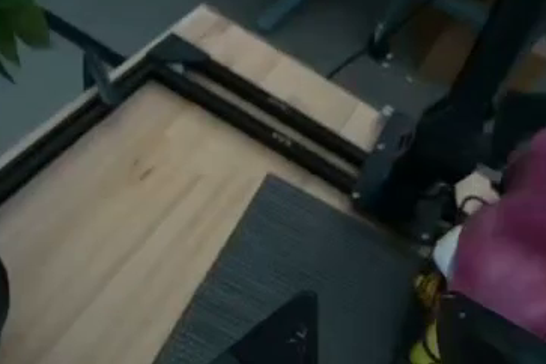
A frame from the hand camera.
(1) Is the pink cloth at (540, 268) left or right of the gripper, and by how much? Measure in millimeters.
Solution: Just about 101 millimetres right.
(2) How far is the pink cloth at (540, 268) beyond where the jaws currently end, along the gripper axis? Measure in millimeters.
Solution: The pink cloth at (540, 268) is 152 millimetres ahead.
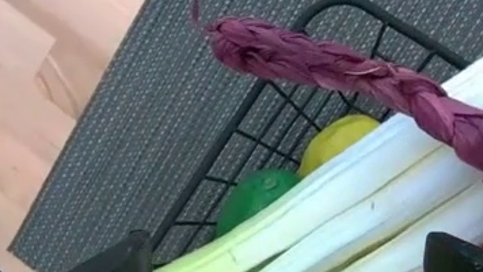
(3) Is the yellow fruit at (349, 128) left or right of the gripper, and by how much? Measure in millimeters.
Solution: Just about 46 millimetres right.
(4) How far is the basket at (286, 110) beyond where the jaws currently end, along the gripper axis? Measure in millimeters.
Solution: The basket at (286, 110) is 231 millimetres ahead.
